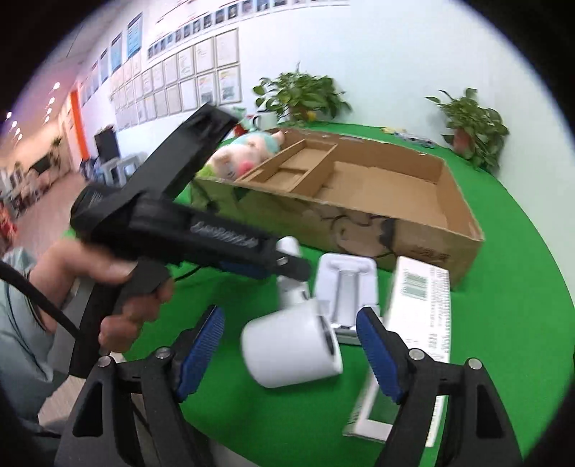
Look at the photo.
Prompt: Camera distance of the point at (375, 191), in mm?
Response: 401

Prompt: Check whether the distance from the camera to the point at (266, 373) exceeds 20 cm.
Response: No.

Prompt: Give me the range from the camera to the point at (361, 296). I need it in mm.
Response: 203

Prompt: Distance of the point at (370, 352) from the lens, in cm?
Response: 9.1

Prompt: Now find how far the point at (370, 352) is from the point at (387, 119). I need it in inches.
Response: 53.6

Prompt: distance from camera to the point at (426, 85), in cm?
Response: 79.6

